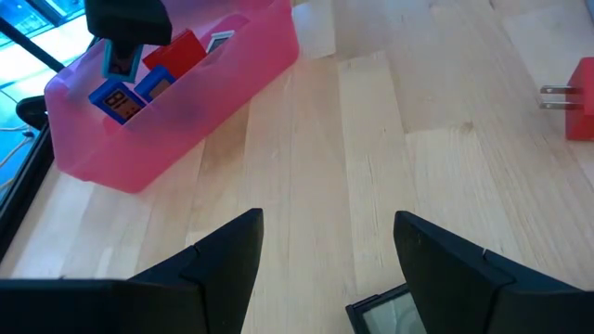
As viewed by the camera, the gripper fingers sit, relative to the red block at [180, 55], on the right.
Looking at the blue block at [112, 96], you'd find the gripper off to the right in this shot.
